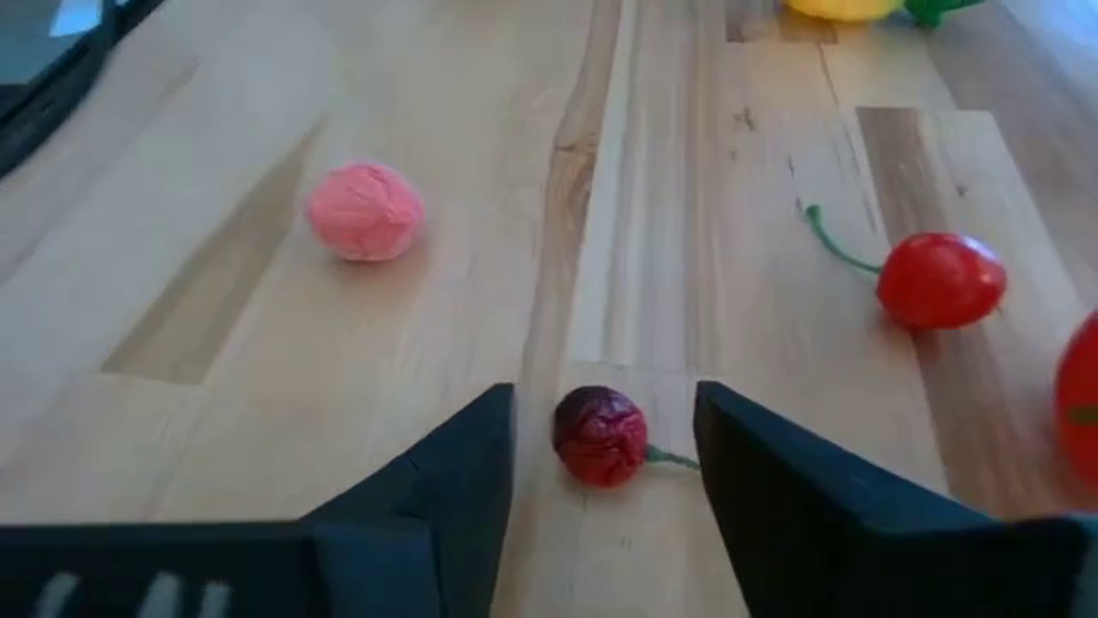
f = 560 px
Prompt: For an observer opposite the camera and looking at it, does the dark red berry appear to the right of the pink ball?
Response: no

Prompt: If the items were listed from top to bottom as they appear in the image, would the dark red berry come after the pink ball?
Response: yes

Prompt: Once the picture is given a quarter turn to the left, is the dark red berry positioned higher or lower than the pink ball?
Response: higher

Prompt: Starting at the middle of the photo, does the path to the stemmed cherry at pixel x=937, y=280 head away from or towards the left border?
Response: away from

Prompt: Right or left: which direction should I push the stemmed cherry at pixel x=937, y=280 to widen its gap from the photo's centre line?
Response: right

